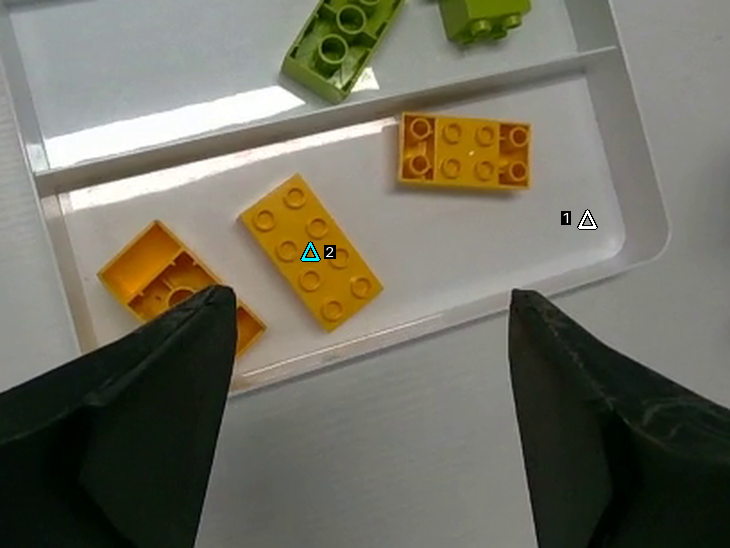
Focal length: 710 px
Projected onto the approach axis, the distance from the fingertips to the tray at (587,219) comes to 148 mm.
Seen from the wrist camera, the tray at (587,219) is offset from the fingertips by 103 mm right.
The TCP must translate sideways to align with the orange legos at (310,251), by 31 mm left.
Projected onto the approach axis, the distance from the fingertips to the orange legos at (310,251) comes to 101 mm.
